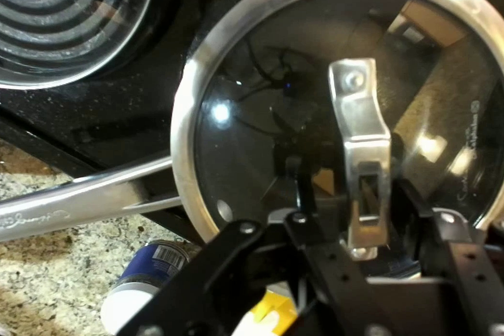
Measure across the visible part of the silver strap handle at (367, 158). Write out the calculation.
Real size ≈ 1.9 cm
Edges: (344, 161), (390, 156)
Size in the image = √((390 − 344)² + (161 − 156)²) = 46 px
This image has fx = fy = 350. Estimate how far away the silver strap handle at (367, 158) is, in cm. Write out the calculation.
Distance = focal length × real size ÷ size in the image = 350 × 1.9 ÷ 46 = 14.5 cm
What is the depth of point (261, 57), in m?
0.167
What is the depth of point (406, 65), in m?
0.178
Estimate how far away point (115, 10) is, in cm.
25.1
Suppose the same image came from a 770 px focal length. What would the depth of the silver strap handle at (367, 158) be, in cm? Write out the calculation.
Distance = focal length × real size ÷ size in the image = 770 × 1.9 ÷ 46 = 31.8 cm
